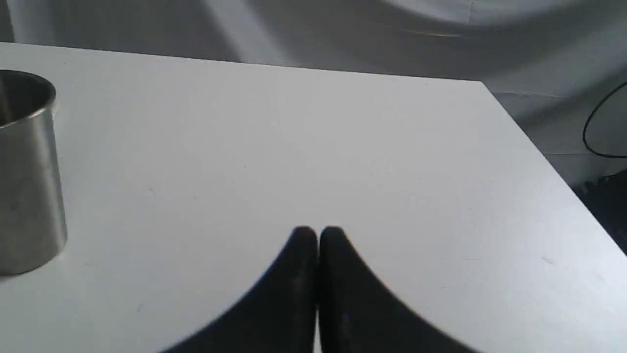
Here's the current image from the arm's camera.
(1) Of pixel (342, 211) and pixel (293, 97), which one is farther from the camera?
Solution: pixel (293, 97)
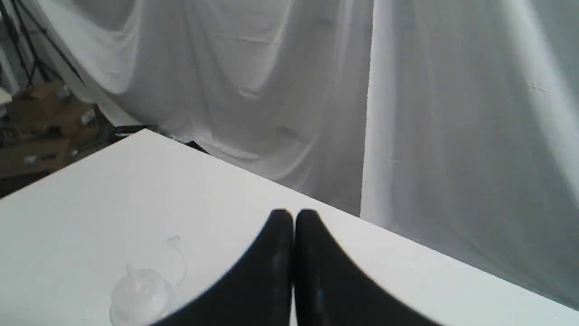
(2) Of the squeeze bottle near (140, 294) and the tripod near (36, 63), which one is farther from the camera?
Solution: tripod
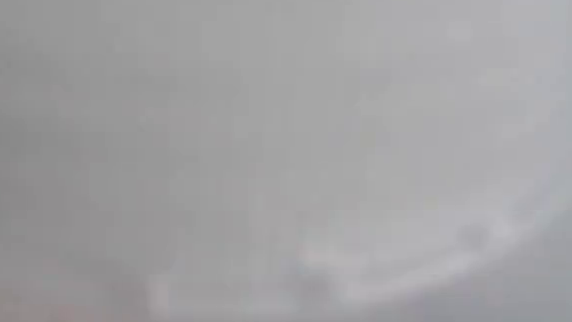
(3) Of pixel (490, 30) and pixel (58, 52), which one is farther from the camera?
Solution: pixel (490, 30)
